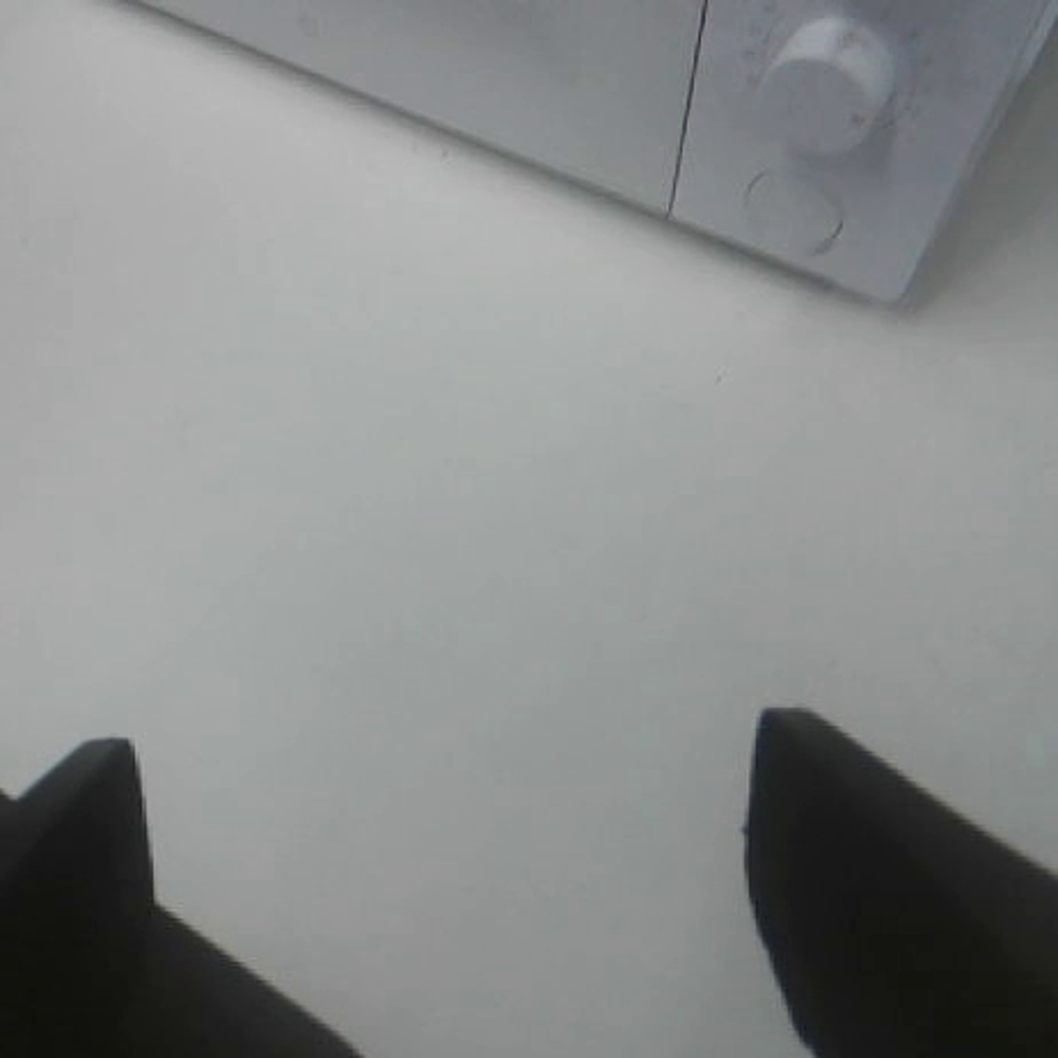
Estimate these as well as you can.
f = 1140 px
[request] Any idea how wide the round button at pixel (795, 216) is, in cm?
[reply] about 3.5 centimetres
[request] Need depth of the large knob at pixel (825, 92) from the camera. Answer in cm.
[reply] about 34.7 centimetres
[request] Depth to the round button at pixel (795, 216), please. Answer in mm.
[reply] about 405 millimetres
